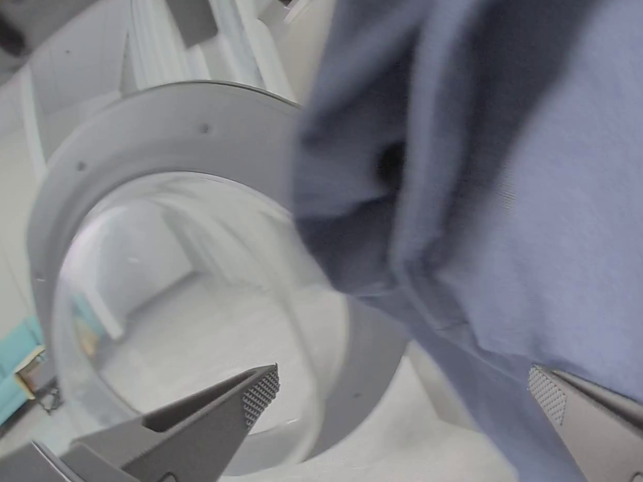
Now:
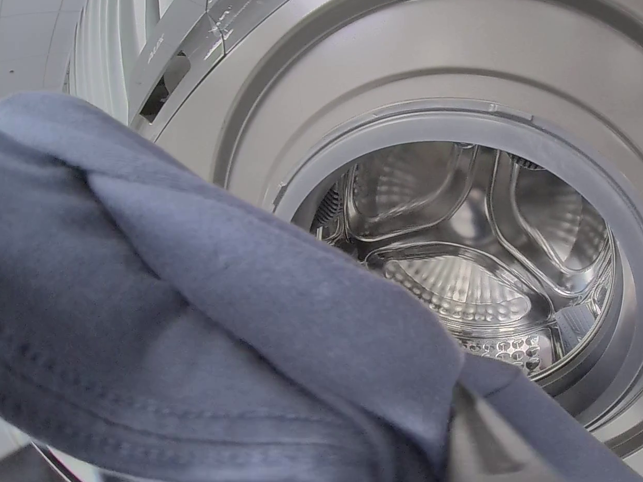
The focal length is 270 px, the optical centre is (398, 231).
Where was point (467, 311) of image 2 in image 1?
hidden
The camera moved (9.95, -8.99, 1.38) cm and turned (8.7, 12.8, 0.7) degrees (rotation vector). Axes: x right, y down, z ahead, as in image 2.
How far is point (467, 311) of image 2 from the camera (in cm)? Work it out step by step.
Same point in image 1: hidden, so can't triangulate
Estimated depth ≈ 48.5 cm
